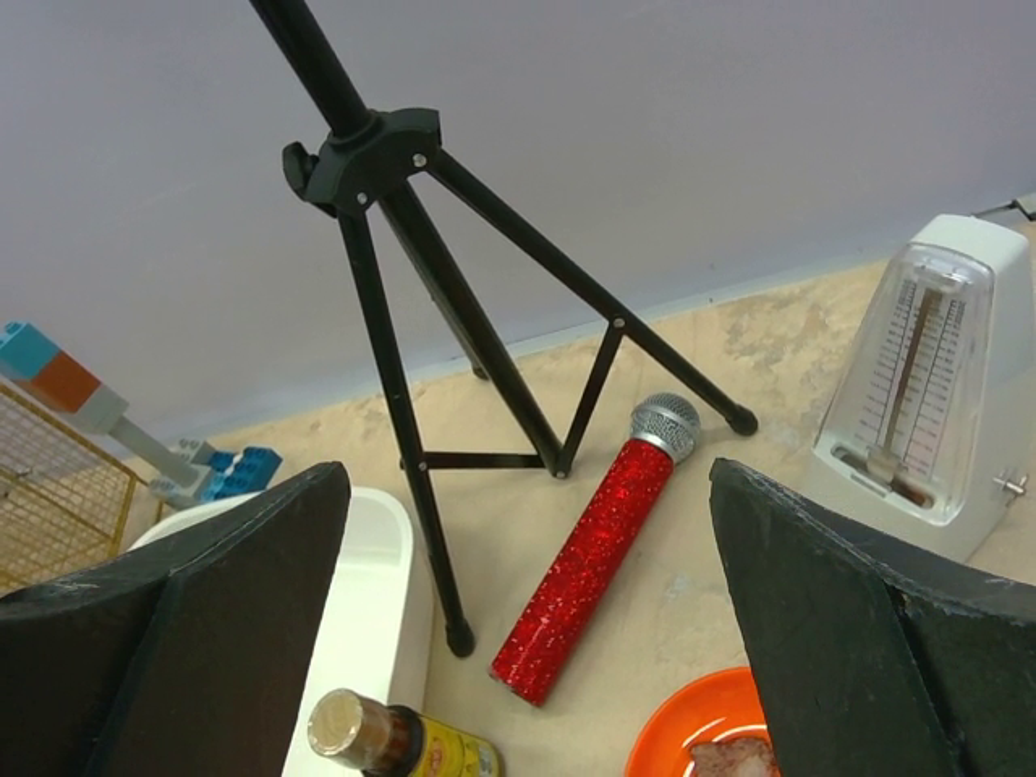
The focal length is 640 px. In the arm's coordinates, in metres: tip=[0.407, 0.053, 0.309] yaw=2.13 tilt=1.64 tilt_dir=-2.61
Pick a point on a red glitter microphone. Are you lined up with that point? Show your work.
Red glitter microphone: at (538, 648)
Spot straight below the gripper: (720, 772)
Error right in the picture ≈ -0.091 m
Error up in the picture ≈ 0.068 m
Picture right, in the arm's axes = (cos(yaw), sin(yaw)) = (cos(2.13), sin(2.13)) = (-0.531, 0.848)
Picture up, in the arm's axes = (-sin(yaw), cos(yaw)) = (-0.848, -0.531)
Move = error right × picture right + error up × picture up = -0.091 × (-0.531, 0.848) + 0.068 × (-0.848, -0.531) = (-0.009, -0.113) m
Goal = tip + move = (0.407, 0.053) + (-0.009, -0.113) = (0.398, -0.060) m
Distance to move = √((-0.009)² + (-0.113)²) = 0.113 m
Lined up (within 0.02 m)? 0.113 ≥ 0.02, so no
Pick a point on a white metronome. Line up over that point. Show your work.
White metronome: at (926, 429)
Spot straight below the gripper: (720, 772)
Error right in the picture ≈ 0.140 m
Error up in the picture ≈ 0.111 m
Picture right, in the arm's axes = (cos(yaw), sin(yaw)) = (cos(2.13), sin(2.13)) = (-0.531, 0.848)
Picture up, in the arm's axes = (-sin(yaw), cos(yaw)) = (-0.848, -0.531)
Move = error right × picture right + error up × picture up = 0.140 × (-0.531, 0.848) + 0.111 × (-0.848, -0.531) = (-0.168, 0.060) m
Goal = tip + move = (0.407, 0.053) + (-0.168, 0.060) = (0.239, 0.113) m
Distance to move = √((-0.168)² + 0.060²) = 0.178 m
Lined up before the move (within 0.02 m)? 0.178 ≥ 0.02, so no
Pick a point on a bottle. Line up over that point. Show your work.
Bottle: at (373, 737)
Spot straight below the gripper: (720, 772)
Error right in the picture ≈ -0.131 m
Error up in the picture ≈ -0.005 m, after correcting for the viewing angle (in raw pixels, the point is above the landing spot)
Picture right, in the arm's axes = (cos(yaw), sin(yaw)) = (cos(2.13), sin(2.13)) = (-0.531, 0.848)
Picture up, in the arm's axes = (-sin(yaw), cos(yaw)) = (-0.848, -0.531)
Move = error right × picture right + error up × picture up = -0.131 × (-0.531, 0.848) + (-0.005) × (-0.848, -0.531) = (0.074, -0.108) m
Goal = tip + move = (0.407, 0.053) + (0.074, -0.108) = (0.481, -0.055) m
Distance to move = √(0.074² + (-0.108)²) = 0.131 m
Lined up before the move (within 0.02 m)? 0.131 ≥ 0.02, so no
